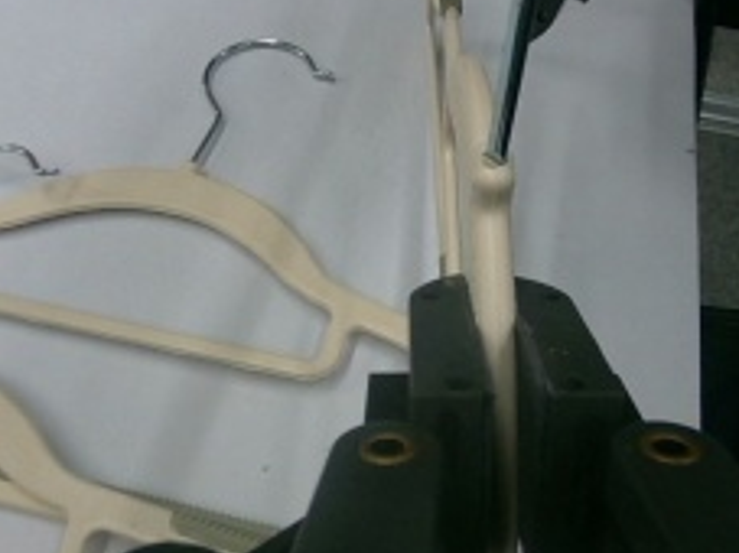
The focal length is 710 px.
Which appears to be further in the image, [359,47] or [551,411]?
[359,47]

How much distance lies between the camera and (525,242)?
26.5 cm

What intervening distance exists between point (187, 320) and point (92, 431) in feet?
0.150

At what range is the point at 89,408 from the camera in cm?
23.0

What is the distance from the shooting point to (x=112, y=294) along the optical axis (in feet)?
0.826

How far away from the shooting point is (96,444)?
22.4cm

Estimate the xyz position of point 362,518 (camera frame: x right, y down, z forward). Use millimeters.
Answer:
(0, 21, 60)

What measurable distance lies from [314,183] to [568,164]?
103 mm

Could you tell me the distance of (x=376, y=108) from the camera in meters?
0.300

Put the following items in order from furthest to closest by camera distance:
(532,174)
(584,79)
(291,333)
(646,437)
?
(584,79)
(532,174)
(291,333)
(646,437)

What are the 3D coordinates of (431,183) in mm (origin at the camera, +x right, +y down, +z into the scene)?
(25, -37, 279)

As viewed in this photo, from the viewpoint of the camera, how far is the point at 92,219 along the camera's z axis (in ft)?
0.883

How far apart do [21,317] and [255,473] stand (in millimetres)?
98

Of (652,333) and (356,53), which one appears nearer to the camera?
(652,333)

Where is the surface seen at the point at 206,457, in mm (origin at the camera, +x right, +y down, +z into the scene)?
(-50, 56, 222)

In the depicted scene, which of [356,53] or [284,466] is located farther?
[356,53]

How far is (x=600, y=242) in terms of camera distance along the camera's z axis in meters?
0.265

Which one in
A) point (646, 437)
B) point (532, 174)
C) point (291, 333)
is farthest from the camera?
point (532, 174)

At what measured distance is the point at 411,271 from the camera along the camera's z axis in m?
0.258

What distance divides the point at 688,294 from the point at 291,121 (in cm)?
17.1

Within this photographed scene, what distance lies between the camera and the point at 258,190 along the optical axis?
277 mm

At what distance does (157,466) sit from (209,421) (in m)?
0.020

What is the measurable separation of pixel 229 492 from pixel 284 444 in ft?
0.071
